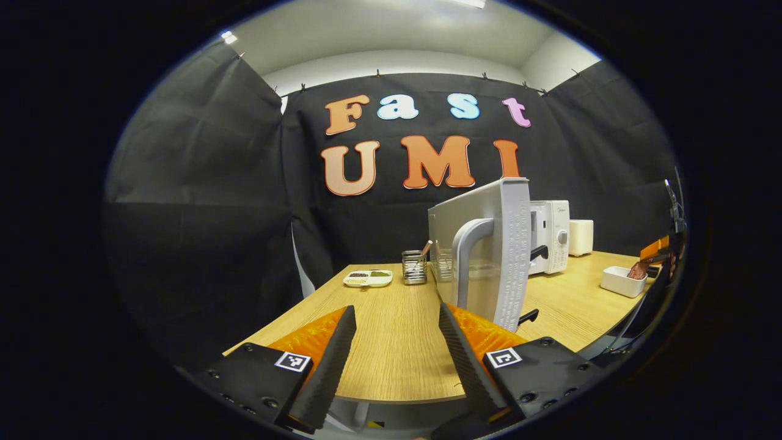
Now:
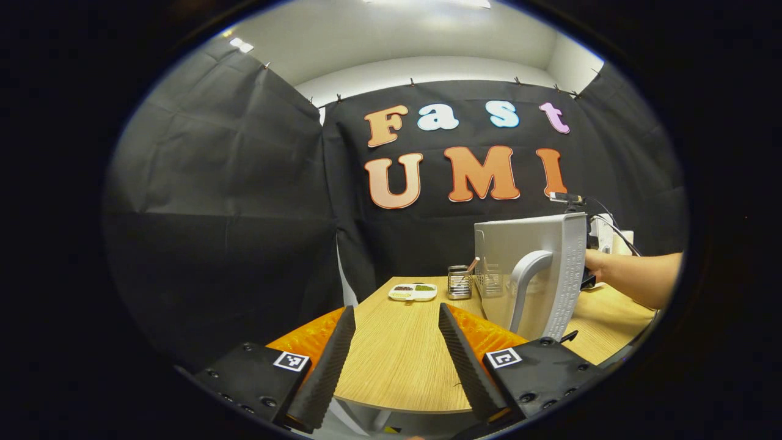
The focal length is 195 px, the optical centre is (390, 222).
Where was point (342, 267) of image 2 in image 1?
[298, 255]
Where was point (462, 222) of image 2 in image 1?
[416, 209]
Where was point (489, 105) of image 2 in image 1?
[451, 97]
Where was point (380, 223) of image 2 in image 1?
[335, 210]
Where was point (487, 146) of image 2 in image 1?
[445, 136]
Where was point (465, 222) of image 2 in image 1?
[419, 209]
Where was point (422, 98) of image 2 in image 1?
[385, 89]
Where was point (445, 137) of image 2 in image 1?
[403, 126]
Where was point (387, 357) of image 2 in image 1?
hidden
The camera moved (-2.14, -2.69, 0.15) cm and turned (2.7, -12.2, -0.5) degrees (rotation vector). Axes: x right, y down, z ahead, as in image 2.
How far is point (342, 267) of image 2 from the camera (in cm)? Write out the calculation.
Match in image 1: (298, 255)
Lens distortion: too large to triangulate
Depth by eye ≈ 107.6 cm
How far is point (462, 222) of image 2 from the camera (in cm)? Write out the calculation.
Match in image 1: (416, 209)
Lens distortion: small
Corrected for the turn = (416, 209) rotated by (-2.7, 12.2, 0.5) degrees = (460, 218)
Shift in y = 218 - 222 = -4 px, too small to triangulate
Depth by eye ≈ 89.9 cm
